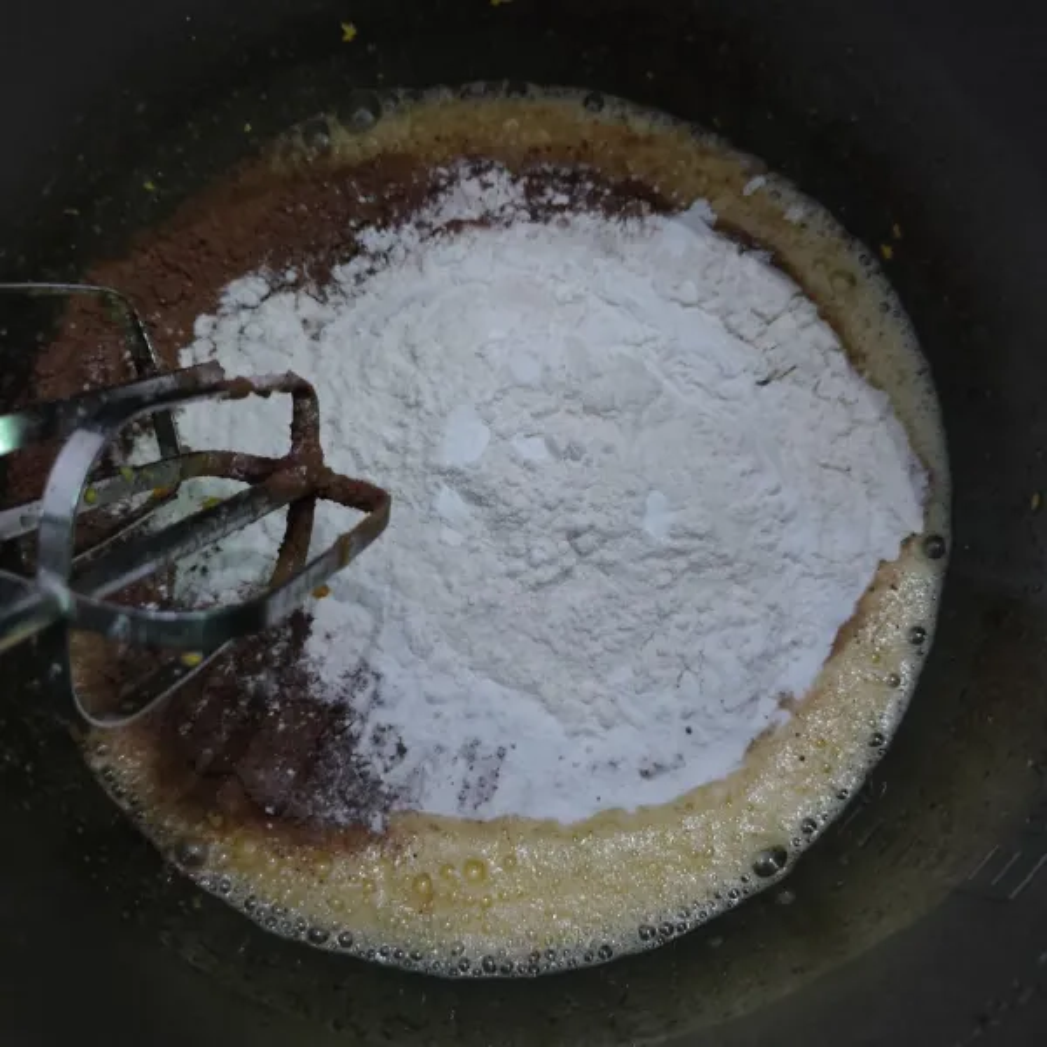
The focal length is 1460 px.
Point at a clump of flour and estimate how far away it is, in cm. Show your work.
Location: (567, 498)
Opposite edges: (227, 288), (824, 660)
Size in pixels = sqrt((824 - 227)^2 + (660 - 288)^2) = 703 px
Real size: about 13.0 cm
Depth = focal length * real size / size in pixels = 1460 * 13.0 / 703 = 27.0 cm
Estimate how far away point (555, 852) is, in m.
0.279
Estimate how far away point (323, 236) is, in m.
0.290
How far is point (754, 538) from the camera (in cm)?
26.7
